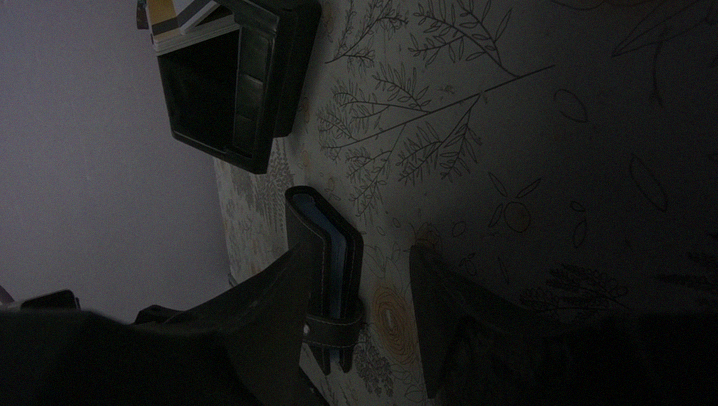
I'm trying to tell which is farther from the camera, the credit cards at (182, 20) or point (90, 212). point (90, 212)
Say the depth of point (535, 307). 106 millimetres
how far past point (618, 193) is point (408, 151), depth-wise 66 millimetres
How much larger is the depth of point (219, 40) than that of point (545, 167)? 192 millimetres
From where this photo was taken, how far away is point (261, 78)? 193 millimetres
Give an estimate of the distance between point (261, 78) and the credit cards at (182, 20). 113 millimetres
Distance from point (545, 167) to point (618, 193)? 19 millimetres
